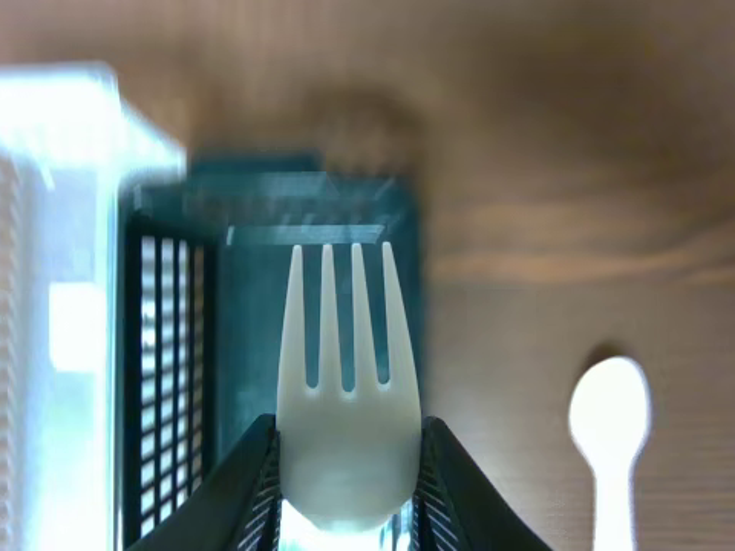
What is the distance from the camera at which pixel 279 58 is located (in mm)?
277

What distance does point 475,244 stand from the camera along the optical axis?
26.8 centimetres

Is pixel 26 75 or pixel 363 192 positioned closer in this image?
pixel 363 192

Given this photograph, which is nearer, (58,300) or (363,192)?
(363,192)

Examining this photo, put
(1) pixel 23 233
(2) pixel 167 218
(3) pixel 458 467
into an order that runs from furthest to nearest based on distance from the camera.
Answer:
(1) pixel 23 233
(2) pixel 167 218
(3) pixel 458 467

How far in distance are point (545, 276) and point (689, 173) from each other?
0.290 feet

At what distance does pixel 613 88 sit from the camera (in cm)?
26.2

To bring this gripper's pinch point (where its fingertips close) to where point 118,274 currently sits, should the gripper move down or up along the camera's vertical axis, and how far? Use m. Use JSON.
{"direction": "up", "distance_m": 0.035}

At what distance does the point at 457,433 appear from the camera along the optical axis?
268 mm

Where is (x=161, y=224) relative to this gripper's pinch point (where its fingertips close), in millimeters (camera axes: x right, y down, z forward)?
(-87, -57, 122)

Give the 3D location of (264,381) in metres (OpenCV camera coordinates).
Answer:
(-0.057, 0.059, 0.272)

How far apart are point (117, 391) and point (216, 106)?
16.9cm

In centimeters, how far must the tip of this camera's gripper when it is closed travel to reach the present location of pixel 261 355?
18.5

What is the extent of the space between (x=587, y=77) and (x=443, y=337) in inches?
6.15

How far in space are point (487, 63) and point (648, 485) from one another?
0.236 metres

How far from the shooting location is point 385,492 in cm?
8.9

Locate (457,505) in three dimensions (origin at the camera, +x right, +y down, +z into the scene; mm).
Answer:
(12, 32, 69)

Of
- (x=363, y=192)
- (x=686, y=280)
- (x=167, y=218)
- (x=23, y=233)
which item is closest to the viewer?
(x=363, y=192)

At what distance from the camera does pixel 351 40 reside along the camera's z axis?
10.79 inches

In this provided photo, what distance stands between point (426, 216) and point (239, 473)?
0.213 metres

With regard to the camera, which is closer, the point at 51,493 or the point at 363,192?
the point at 363,192

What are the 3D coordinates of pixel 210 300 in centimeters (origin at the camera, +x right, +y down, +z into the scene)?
(-8.5, 1.4, 26.7)

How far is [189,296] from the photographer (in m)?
0.244

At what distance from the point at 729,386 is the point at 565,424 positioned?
0.082m

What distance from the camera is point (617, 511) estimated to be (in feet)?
0.856

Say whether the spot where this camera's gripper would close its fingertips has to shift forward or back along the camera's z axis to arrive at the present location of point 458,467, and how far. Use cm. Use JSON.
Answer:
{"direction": "back", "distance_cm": 1.9}

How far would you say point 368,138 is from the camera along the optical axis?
27.3 centimetres
